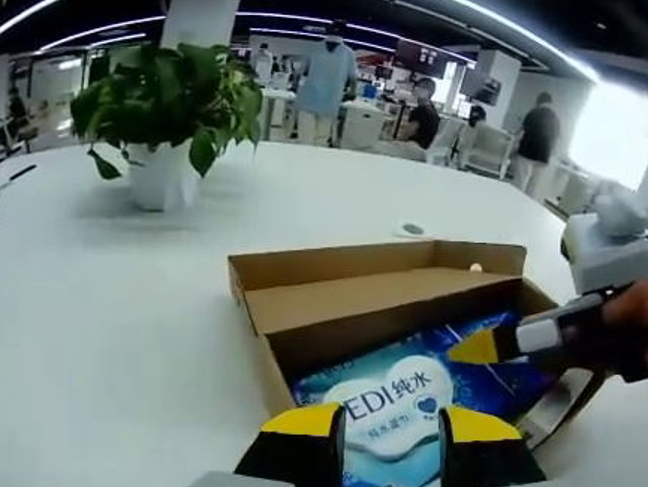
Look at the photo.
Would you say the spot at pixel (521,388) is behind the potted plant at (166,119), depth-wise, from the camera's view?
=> no
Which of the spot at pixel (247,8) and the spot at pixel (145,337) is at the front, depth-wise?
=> the spot at pixel (145,337)
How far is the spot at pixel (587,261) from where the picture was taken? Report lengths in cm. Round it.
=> 16cm
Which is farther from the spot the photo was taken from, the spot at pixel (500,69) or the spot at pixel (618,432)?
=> the spot at pixel (500,69)
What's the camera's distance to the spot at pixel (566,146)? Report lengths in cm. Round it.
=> 371cm
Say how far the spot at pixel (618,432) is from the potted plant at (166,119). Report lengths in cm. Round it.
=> 72cm
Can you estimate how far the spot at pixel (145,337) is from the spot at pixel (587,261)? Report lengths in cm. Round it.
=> 40cm
